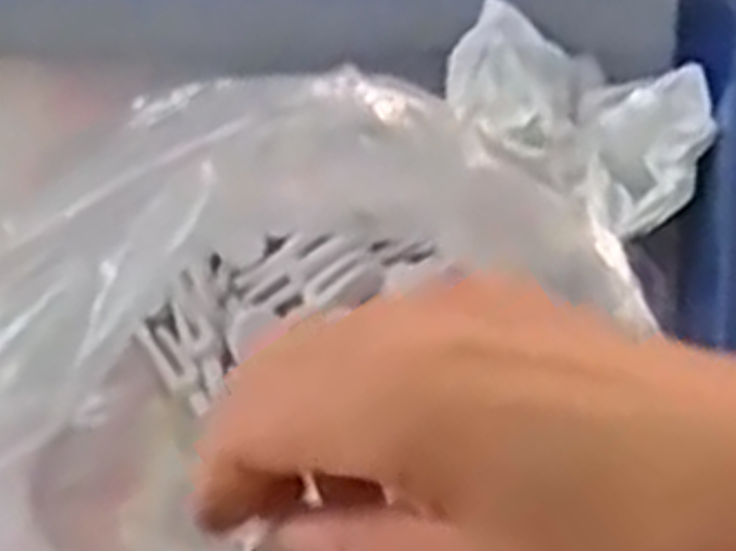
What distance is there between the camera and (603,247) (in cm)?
41.9

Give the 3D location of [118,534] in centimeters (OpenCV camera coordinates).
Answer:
(-7.2, 7.5, 44.3)

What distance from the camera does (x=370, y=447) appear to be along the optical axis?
307 millimetres

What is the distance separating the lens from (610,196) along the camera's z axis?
18.63 inches

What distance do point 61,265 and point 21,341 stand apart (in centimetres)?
2.2

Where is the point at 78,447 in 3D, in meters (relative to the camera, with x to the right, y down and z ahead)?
(-0.087, 0.052, 0.462)

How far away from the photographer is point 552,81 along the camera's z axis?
48.6cm

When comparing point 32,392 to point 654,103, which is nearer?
point 32,392

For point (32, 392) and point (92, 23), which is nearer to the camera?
point (32, 392)

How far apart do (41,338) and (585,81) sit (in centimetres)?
20.4

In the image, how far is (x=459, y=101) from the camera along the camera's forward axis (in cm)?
48.1

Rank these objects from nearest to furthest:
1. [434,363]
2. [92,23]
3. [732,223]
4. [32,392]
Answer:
[434,363]
[32,392]
[732,223]
[92,23]

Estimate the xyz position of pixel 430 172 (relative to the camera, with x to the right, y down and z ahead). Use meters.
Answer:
(0.016, -0.027, 0.408)

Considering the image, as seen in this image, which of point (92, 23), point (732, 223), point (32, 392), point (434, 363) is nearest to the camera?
point (434, 363)

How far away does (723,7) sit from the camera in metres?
0.478

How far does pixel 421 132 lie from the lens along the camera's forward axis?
1.310 feet

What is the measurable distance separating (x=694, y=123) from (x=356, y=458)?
7.94 inches

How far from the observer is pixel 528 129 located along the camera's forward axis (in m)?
0.479

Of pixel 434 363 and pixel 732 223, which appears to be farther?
pixel 732 223

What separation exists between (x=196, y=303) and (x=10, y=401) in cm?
9.4

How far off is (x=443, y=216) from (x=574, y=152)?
2.76 inches

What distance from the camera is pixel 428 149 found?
0.402m

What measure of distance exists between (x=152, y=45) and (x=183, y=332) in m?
0.120
